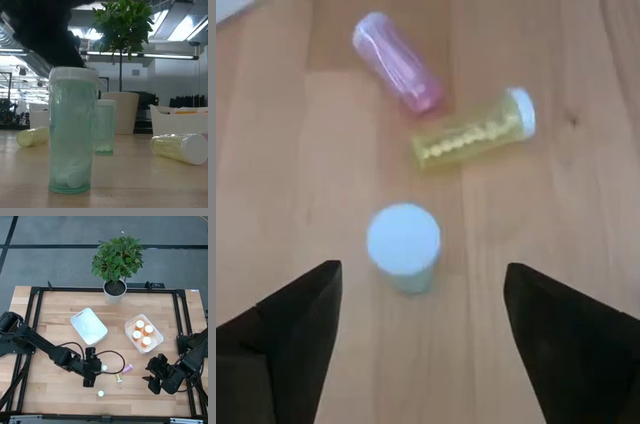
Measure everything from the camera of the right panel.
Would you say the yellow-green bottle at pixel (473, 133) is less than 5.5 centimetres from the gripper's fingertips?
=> Nope.
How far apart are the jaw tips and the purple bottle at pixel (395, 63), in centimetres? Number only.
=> 15.3
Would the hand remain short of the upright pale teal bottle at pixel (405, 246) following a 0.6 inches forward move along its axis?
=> Yep.
